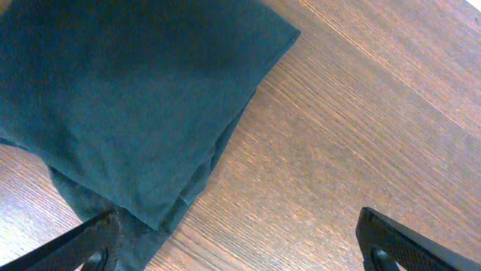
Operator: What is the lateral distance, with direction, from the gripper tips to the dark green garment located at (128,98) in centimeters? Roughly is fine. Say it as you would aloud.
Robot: ten centimetres to the left
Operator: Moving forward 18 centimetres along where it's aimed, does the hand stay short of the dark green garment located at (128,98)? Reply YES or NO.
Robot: NO
